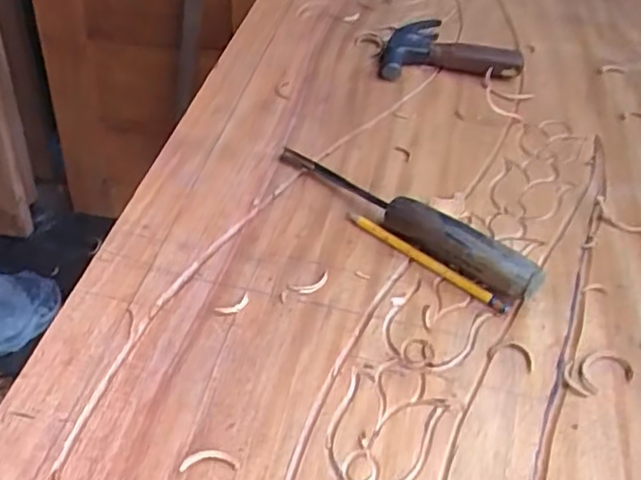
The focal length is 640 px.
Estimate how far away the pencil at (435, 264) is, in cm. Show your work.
Opposite edges: (350, 214), (508, 311)
True size across the line of sight ≈ 14.5 cm
Size in pixels = sqrt((508 - 350)^2 + (311 - 214)^2) = 185 px
Distance from the camera = focal length * true size / size in pixels = 640 * 14.5 / 185 = 50.2 cm
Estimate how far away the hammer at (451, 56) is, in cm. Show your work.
Opposite edges: (378, 60), (522, 56)
True size across the line of sight ≈ 16.1 cm
Size in pixels = sqrt((522 - 378)^2 + (60 - 56)^2) = 144 px
Distance from the camera = focal length * true size / size in pixels = 640 * 16.1 / 144 = 71.6 cm
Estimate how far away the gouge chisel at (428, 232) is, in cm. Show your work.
Opposite edges: (283, 147), (535, 292)
True size across the line of sight ≈ 23.2 cm
Size in pixels = sqrt((535 - 283)^2 + (292 - 147)^2) = 291 px
Distance from the camera = focal length * true size / size in pixels = 640 * 23.2 / 291 = 51.0 cm
